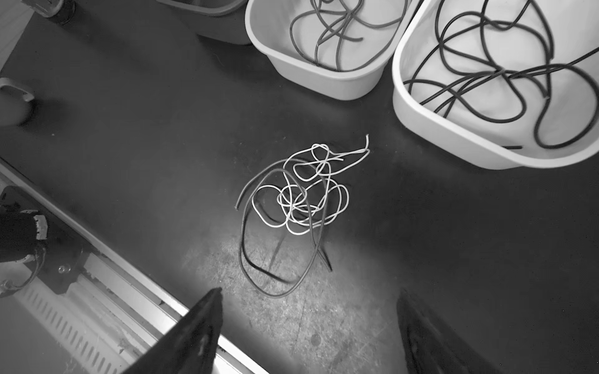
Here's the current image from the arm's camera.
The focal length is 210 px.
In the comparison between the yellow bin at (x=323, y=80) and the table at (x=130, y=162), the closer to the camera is the yellow bin.
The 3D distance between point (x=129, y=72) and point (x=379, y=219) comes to 44 centimetres.
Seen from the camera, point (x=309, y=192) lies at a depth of 25 centimetres.
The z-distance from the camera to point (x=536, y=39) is 23 centimetres.
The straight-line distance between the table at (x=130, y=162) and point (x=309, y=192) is 27 centimetres.
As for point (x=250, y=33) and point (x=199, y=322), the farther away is point (x=250, y=33).
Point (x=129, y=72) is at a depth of 34 centimetres.
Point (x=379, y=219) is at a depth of 23 centimetres.
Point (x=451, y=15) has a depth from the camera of 25 centimetres.
